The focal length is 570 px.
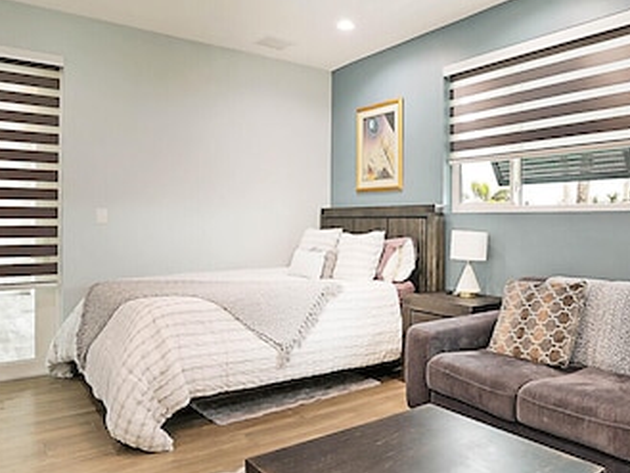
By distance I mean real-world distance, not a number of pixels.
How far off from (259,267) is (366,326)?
6.07ft

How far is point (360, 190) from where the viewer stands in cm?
561

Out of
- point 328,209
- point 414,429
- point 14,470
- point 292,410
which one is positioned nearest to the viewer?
point 414,429

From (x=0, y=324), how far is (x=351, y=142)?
327cm

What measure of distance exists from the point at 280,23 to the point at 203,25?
2.18 ft

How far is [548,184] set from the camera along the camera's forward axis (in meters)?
3.77

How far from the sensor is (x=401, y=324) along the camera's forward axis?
4349mm

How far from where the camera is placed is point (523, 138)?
386cm

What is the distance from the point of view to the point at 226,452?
124 inches

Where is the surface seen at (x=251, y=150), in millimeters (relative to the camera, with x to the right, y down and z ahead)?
(-564, -838, 5687)

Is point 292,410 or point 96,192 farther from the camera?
point 96,192

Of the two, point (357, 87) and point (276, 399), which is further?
point (357, 87)

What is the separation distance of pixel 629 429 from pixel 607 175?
1837 millimetres

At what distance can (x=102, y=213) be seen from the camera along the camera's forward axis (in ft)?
16.6

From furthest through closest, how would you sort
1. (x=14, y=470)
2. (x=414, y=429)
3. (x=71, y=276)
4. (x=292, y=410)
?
(x=71, y=276) → (x=292, y=410) → (x=14, y=470) → (x=414, y=429)

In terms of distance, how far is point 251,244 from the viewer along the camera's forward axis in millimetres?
5734

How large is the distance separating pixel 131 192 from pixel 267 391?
6.95 feet

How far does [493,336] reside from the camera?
10.8 ft

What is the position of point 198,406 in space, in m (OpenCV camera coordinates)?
(-0.72, 1.11, 3.95)

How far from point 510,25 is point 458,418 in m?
2.97

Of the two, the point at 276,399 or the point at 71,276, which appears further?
the point at 71,276

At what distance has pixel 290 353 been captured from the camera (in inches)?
151

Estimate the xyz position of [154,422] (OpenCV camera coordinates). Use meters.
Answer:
(-0.81, 0.98, 3.25)
